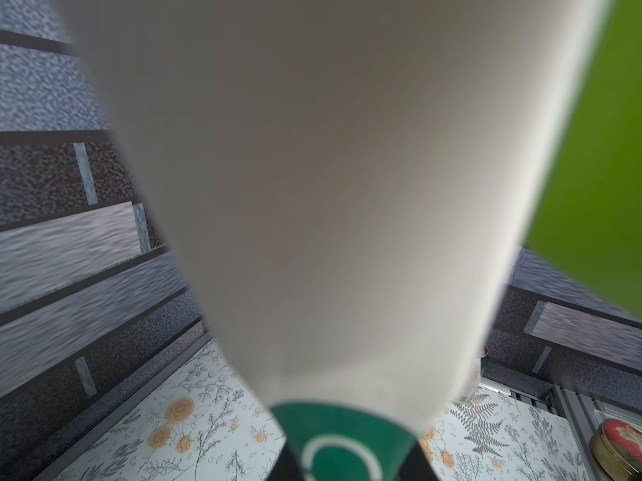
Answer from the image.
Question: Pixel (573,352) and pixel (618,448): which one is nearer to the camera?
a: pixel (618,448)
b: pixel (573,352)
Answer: a

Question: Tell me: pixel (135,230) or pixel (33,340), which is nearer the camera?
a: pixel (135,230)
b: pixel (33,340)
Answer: b

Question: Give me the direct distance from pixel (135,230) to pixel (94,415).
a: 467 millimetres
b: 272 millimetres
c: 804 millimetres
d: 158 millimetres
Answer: b

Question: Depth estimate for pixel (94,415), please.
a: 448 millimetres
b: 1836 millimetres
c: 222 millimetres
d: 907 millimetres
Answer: a

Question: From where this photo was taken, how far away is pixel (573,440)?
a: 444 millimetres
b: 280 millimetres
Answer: a

